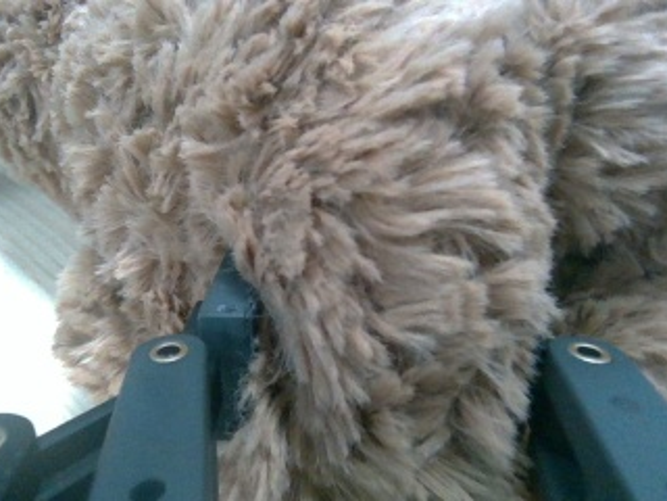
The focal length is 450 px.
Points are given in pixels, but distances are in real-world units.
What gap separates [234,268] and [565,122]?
5.9cm

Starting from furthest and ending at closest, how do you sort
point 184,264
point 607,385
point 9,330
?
point 9,330 → point 184,264 → point 607,385

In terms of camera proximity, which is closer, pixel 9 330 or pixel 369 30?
pixel 369 30

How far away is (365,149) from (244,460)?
0.174 feet

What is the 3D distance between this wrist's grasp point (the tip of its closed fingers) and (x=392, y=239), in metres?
0.046

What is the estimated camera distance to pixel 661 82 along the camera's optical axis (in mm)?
73

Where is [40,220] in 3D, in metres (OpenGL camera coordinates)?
(-0.145, 0.015, -0.217)

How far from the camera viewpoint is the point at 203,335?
0.233ft

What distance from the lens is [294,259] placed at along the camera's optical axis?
0.228 ft

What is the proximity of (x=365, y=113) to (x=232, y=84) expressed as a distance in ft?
0.076

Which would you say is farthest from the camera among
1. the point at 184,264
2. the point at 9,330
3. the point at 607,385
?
the point at 9,330

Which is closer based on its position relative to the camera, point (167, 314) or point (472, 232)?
point (472, 232)

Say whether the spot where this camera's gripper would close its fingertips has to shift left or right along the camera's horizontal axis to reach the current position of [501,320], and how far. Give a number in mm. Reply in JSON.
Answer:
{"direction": "right", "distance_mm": 21}

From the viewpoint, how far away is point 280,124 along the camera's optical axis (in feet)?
0.233

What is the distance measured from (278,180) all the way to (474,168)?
1.16 inches

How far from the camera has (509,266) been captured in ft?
0.219

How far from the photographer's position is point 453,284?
0.218ft

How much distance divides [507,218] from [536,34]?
2.9cm

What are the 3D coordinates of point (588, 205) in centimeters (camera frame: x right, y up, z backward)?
(4.5, 0.8, -8.2)

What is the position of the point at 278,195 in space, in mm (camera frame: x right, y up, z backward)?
(-9, 9, -71)

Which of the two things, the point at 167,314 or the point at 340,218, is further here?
the point at 167,314

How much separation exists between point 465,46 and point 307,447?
0.065 meters

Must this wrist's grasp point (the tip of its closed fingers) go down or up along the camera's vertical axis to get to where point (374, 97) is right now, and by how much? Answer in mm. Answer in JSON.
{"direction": "up", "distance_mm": 29}

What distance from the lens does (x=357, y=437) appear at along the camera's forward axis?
0.228ft

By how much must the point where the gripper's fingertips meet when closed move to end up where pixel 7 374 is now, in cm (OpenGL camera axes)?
(-11.5, -3.6, -3.7)

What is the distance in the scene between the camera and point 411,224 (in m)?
0.066

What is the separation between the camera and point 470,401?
0.071 meters
